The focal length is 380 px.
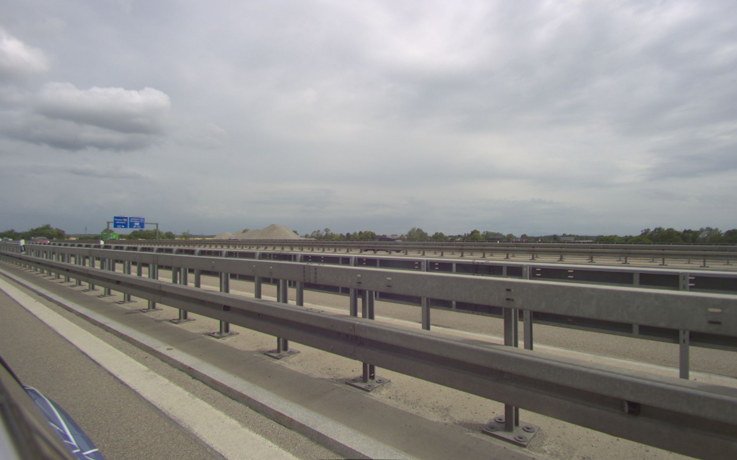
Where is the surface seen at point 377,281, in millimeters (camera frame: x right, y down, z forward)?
(487, 1699, 12616)

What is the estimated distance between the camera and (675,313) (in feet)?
23.5

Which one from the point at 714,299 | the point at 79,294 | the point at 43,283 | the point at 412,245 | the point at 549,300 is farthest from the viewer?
the point at 412,245

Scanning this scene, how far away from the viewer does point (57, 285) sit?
11.6m

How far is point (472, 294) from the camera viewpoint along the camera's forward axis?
9989 mm

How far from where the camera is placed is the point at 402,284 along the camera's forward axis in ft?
39.2

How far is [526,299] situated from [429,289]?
2.57 metres

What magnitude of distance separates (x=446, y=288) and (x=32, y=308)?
9890 millimetres

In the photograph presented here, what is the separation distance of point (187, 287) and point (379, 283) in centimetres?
567

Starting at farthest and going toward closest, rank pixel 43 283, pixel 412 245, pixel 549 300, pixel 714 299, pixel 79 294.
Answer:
1. pixel 412 245
2. pixel 43 283
3. pixel 79 294
4. pixel 549 300
5. pixel 714 299

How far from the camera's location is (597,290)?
7.07ft

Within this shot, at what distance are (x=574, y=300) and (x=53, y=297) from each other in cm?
1217

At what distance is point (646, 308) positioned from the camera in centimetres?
766

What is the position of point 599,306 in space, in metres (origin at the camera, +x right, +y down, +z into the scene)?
(4.90, 1.58, 7.93)

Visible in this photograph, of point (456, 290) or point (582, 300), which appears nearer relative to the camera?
point (582, 300)

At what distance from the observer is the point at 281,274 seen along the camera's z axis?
1574 centimetres

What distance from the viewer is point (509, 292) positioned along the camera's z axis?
999 centimetres

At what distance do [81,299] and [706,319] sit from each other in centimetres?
1262

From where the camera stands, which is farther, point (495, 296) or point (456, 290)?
point (456, 290)

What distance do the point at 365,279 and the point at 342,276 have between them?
1.24 meters

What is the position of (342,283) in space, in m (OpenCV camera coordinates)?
(-0.64, 1.72, 12.30)

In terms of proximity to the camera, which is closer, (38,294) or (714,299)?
(714,299)

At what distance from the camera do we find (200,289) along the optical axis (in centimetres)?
1067
